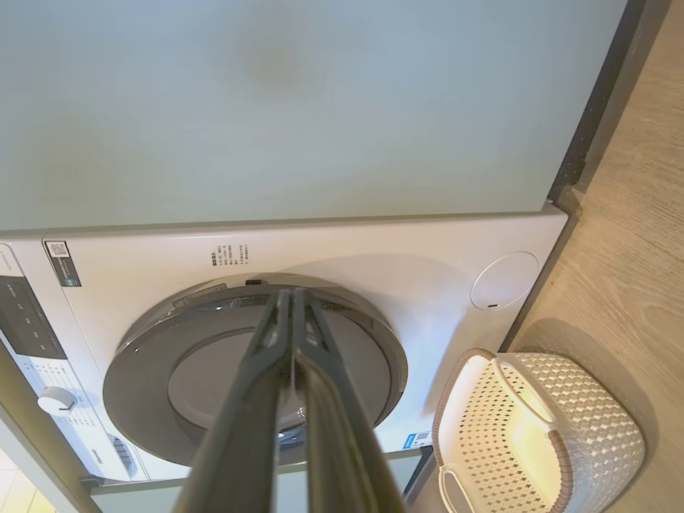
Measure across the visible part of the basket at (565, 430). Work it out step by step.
Real span ~ 30.9 cm
Endpoints: (433, 430), (639, 430)
Span in the image = 639 - 433 = 206 px
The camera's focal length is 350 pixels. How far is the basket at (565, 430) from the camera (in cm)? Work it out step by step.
Distance from the camera = focal length * real span / span in the image = 350 * 30.9 / 206 = 52.5 cm
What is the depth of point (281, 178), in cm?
39.3
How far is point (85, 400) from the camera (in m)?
0.542
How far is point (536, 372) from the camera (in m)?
0.463
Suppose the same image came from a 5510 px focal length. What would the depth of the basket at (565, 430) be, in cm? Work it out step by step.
Distance from the camera = focal length * real span / span in the image = 5510 * 30.9 / 206 = 826.5 cm
